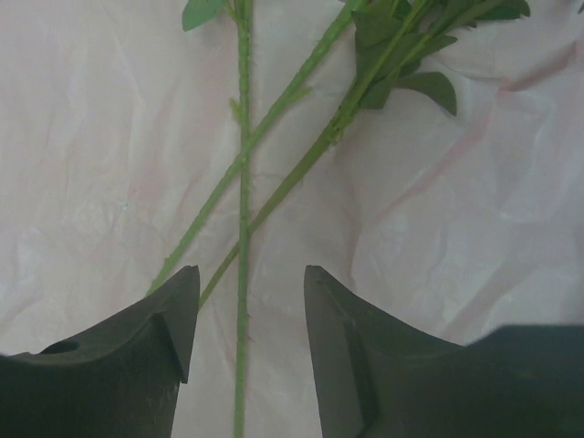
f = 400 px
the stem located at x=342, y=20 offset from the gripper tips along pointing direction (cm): 11.7
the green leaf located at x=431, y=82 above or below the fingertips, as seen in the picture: above
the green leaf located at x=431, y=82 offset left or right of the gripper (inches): right 3.2
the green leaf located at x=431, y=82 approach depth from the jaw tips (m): 0.080
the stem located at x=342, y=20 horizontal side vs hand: right
